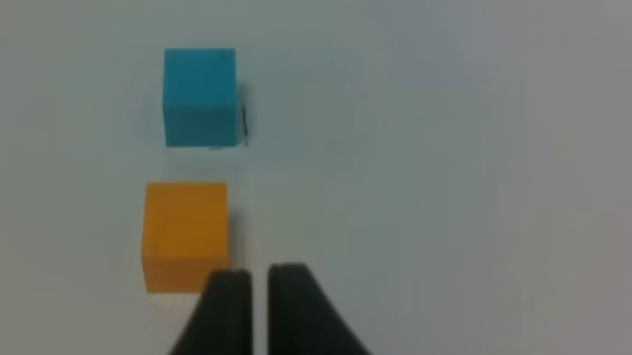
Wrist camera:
For the fingertips to be even with the blue cube at (200, 90), the arm must advance 29.2 cm.
With respect to the fingers, the orange cube at (186, 214) is located on the left.
Along where the gripper points, the separation between its tips and the orange cube at (186, 214) is 22.5 cm.
The lateral offset of the blue cube at (200, 90) from the gripper fingertips is 0.8 cm left.
